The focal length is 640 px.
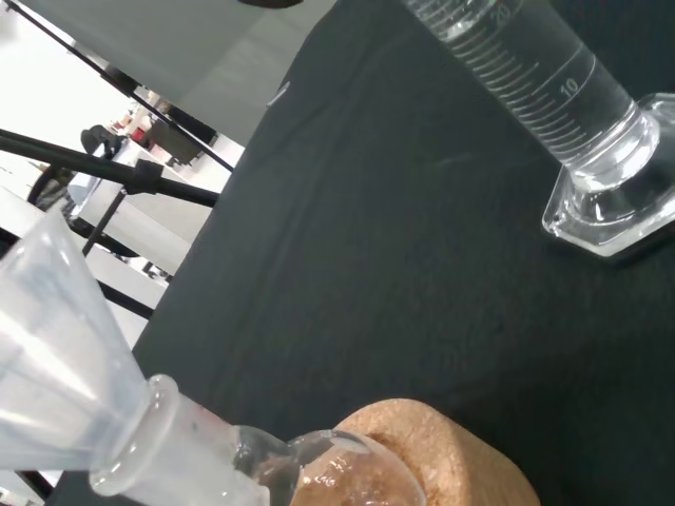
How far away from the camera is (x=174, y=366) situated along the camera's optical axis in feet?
1.500

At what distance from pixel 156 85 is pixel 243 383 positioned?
1.958 metres

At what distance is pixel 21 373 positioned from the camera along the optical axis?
0.116 metres

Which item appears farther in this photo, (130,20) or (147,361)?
(130,20)

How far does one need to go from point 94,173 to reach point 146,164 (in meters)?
0.053

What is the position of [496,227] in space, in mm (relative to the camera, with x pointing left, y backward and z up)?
(-59, -245, 10)

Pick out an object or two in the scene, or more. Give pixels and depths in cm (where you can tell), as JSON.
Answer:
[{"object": "cork ring", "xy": [422, 454]}, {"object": "clear funnel", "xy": [63, 348]}, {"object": "graduated cylinder", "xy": [533, 95], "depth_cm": 17.6}]

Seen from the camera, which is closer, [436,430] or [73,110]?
[436,430]

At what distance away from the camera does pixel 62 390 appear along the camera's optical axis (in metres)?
0.121

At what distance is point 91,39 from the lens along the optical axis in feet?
6.651

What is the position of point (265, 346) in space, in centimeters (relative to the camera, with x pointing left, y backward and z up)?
(4.1, -35.1, -5.0)

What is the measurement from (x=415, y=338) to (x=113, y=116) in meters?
5.247

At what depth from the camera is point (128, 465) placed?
0.127 meters

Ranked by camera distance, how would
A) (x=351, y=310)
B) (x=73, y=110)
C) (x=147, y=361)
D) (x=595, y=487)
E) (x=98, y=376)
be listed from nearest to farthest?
1. (x=98, y=376)
2. (x=595, y=487)
3. (x=351, y=310)
4. (x=147, y=361)
5. (x=73, y=110)

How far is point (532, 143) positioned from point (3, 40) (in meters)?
5.392

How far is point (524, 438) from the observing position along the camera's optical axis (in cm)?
17.5

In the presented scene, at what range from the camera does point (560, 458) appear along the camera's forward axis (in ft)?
0.532

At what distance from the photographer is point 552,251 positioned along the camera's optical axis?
212 millimetres
